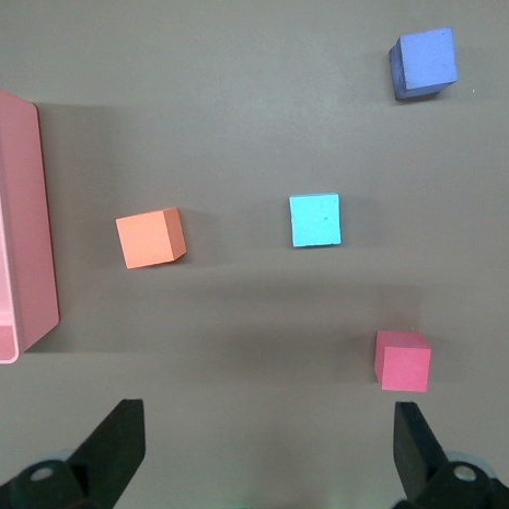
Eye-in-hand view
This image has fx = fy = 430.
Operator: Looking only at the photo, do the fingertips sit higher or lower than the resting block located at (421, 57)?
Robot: lower
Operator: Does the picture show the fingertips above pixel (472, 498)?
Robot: yes
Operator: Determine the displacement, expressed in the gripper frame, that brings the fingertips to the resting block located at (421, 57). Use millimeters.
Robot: right 148 millimetres, up 251 millimetres, forward 331 millimetres
